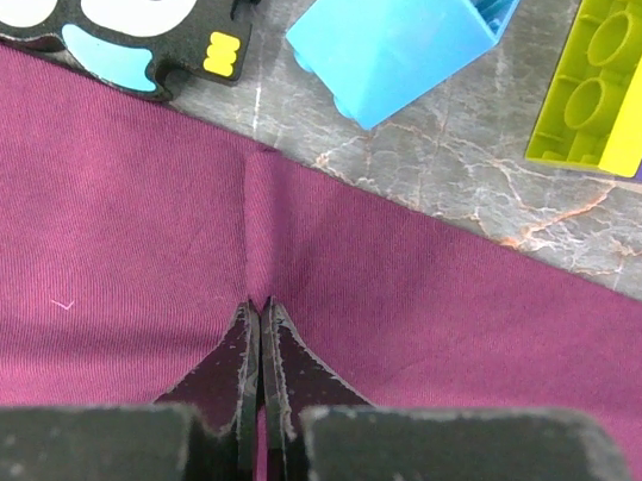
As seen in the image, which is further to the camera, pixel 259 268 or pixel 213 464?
pixel 259 268

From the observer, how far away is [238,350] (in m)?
0.102

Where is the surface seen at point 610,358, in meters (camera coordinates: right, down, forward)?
(0.093, 0.038, 0.174)

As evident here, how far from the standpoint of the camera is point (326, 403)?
7.9cm

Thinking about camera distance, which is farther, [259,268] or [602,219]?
[602,219]

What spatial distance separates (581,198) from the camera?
16.3 centimetres

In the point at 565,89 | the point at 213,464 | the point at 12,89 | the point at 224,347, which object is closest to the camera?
the point at 213,464

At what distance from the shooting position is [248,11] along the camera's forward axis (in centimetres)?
12.8

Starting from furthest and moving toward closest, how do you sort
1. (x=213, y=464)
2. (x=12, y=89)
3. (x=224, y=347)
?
(x=12, y=89), (x=224, y=347), (x=213, y=464)

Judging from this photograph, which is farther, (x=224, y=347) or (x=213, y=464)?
(x=224, y=347)

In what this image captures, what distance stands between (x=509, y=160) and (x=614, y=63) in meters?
0.034

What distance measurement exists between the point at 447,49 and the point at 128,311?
0.339 ft

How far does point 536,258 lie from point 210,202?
0.100 m

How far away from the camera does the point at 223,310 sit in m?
0.146

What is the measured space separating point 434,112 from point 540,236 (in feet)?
0.167

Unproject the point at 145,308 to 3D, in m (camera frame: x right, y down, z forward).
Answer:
(-0.049, 0.019, 0.139)

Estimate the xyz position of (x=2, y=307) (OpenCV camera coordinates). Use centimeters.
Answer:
(-8.8, 1.9, 13.3)

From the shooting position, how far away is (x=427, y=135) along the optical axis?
0.150 m

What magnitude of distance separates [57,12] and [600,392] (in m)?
0.192

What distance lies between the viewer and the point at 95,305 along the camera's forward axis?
5.38 inches

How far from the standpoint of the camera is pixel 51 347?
0.137 m

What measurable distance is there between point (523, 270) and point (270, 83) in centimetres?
9.4

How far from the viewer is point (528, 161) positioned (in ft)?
0.516
